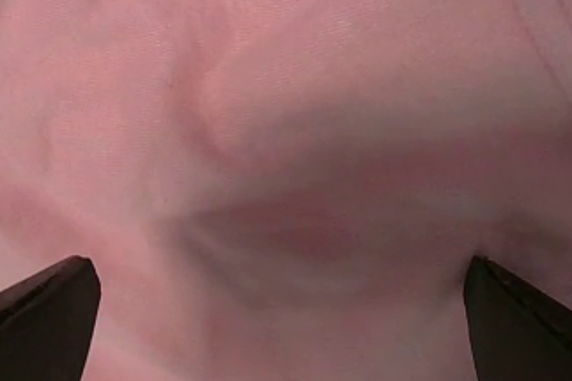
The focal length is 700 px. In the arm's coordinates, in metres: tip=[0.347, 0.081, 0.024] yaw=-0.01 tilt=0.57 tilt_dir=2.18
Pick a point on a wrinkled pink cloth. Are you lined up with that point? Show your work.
Wrinkled pink cloth: pixel (277, 225)
Spot straight below the gripper: (299, 254)
Offset right in the image ≈ -0.005 m
Offset up in the image ≈ 0.007 m
Image right, in the arm's axes = (cos(yaw), sin(yaw)) = (cos(-0.01), sin(-0.01)) = (1.000, -0.010)
Image up, in the arm's axes = (-sin(yaw), cos(yaw)) = (0.010, 1.000)
Move = offset right · image right + offset up · image up = -0.005 · (1.000, -0.010) + 0.007 · (0.010, 1.000) = (-0.005, 0.007) m
Goal = tip + move = (0.347, 0.081) + (-0.005, 0.007) = (0.342, 0.088) m
Length of the move = √((-0.005)² + 0.007²) = 0.009 m
Lined up (within 0.02 m)? 0.009 < 0.02, so yes
